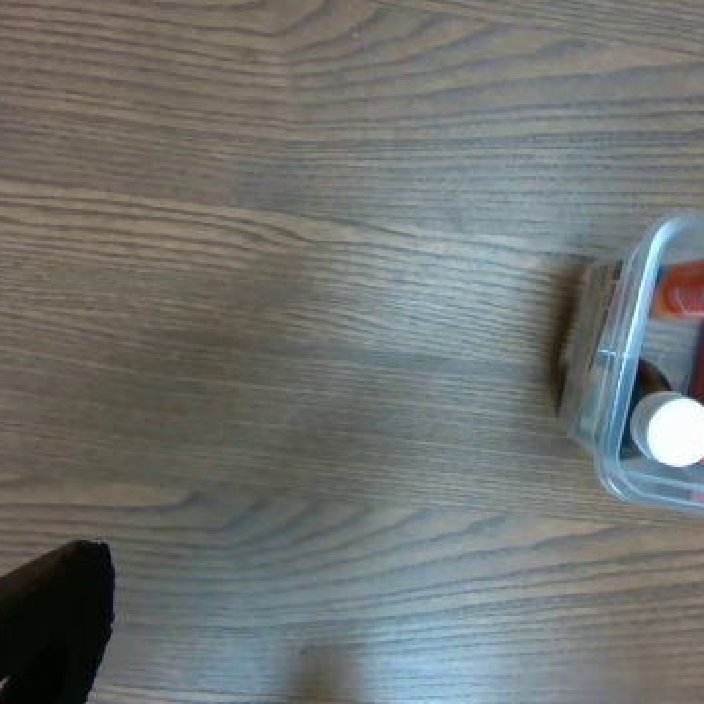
Q1. How far would the fingers have to move in a straight line to touch the container at column 620, row 335? Roughly is fine.
A1. Roughly 22 centimetres.

